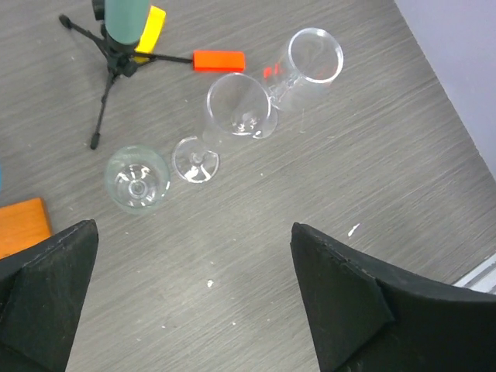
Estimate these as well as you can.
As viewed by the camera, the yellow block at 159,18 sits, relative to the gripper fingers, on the left.
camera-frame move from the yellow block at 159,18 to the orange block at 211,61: 0.076 m right, 0.056 m down and 0.014 m forward
